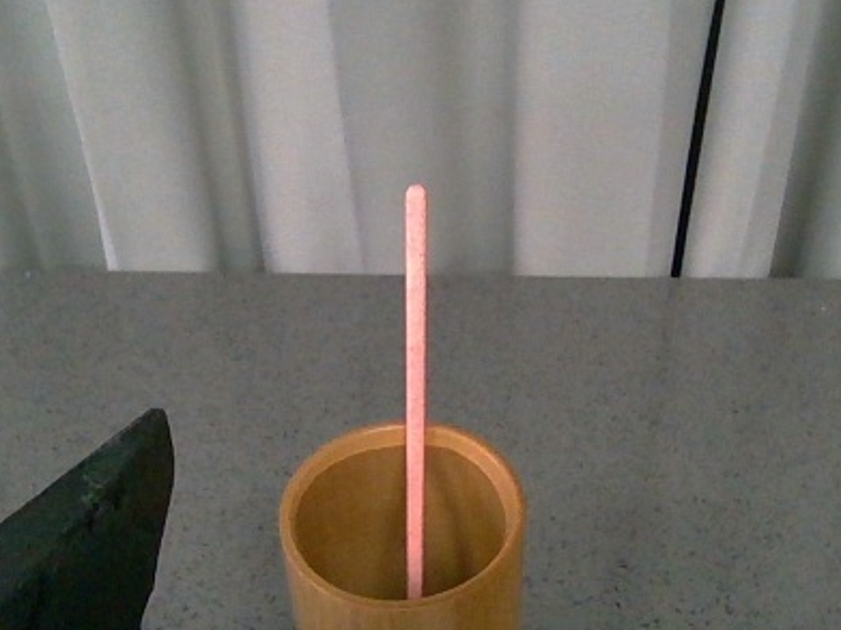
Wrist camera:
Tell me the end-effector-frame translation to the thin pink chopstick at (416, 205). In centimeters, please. It's 1.6 cm to the left, 6.8 cm down and 18.8 cm forward.
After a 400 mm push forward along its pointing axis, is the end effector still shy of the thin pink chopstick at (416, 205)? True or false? false
